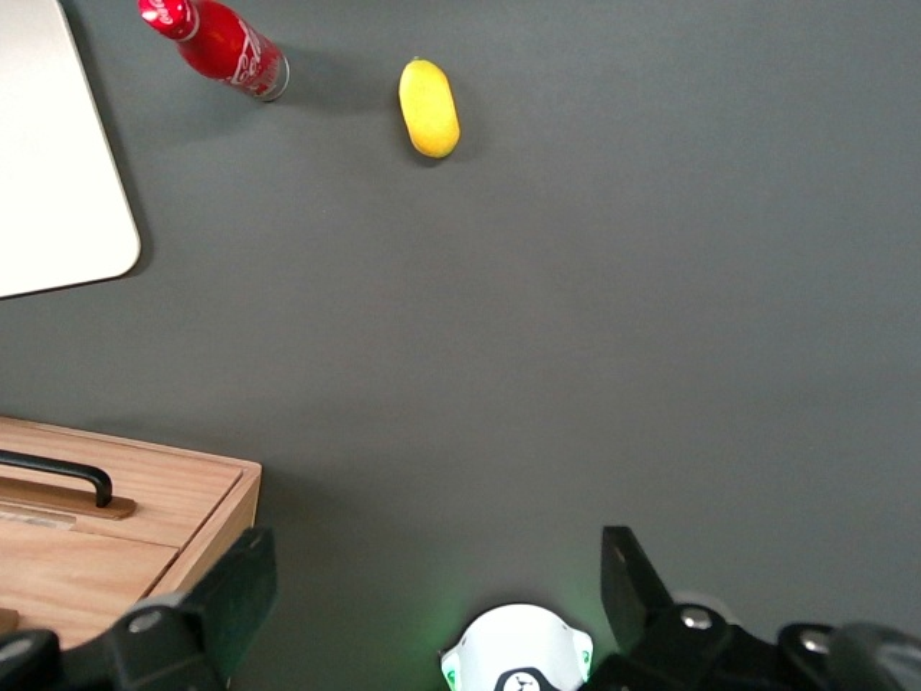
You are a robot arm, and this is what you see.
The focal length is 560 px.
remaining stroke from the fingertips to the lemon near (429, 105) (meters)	0.362
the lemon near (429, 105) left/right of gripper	left
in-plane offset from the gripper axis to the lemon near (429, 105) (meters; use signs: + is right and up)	[-0.025, 0.221]
